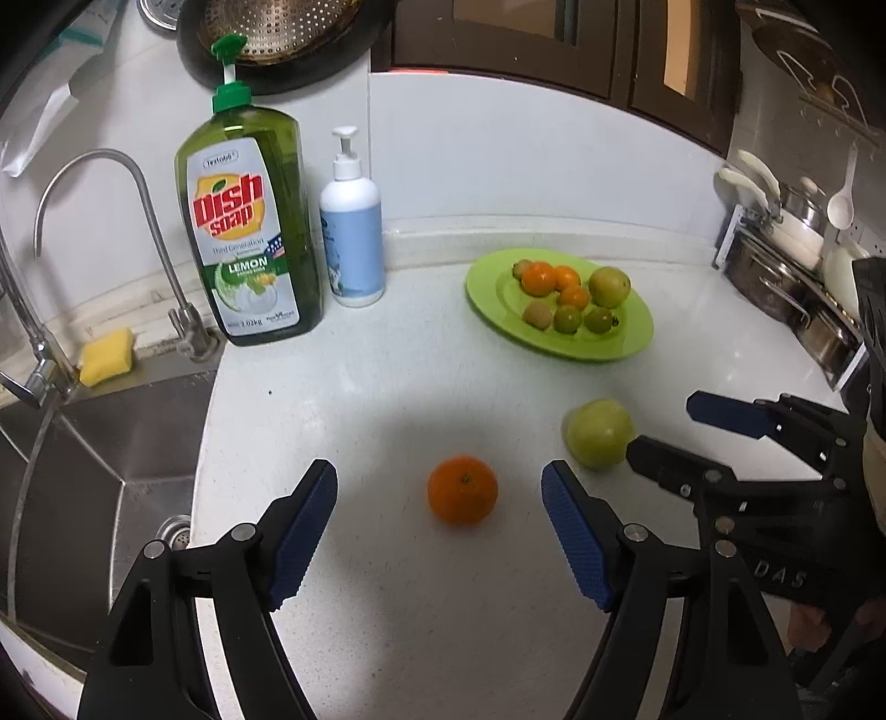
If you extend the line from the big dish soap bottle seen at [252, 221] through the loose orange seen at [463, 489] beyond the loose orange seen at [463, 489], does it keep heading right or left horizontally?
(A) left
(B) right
B
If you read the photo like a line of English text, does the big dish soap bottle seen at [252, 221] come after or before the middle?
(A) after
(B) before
B
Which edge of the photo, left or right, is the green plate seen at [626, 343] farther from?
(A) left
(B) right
A
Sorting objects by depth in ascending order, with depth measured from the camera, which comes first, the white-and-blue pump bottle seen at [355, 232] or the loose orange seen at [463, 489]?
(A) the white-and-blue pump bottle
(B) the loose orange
B
